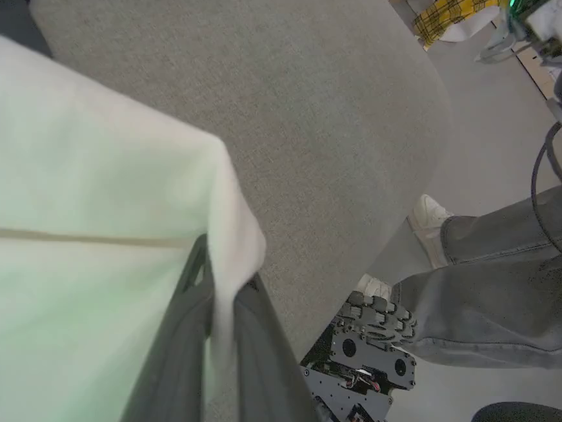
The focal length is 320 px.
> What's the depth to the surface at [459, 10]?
Roughly 116.0 cm.
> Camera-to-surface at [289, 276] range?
That's 21.7 cm.
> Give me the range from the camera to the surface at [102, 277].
That's 12.5 cm.
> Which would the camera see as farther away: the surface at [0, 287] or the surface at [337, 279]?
Probably the surface at [337, 279].
